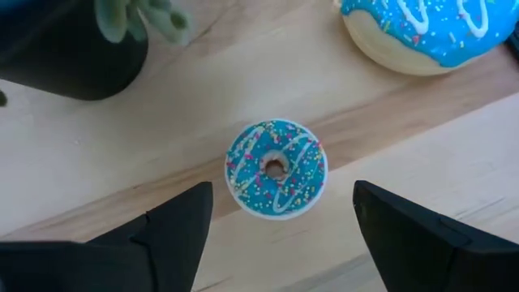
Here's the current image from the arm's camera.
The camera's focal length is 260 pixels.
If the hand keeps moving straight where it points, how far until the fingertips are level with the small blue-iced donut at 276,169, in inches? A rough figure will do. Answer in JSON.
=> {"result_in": 1}
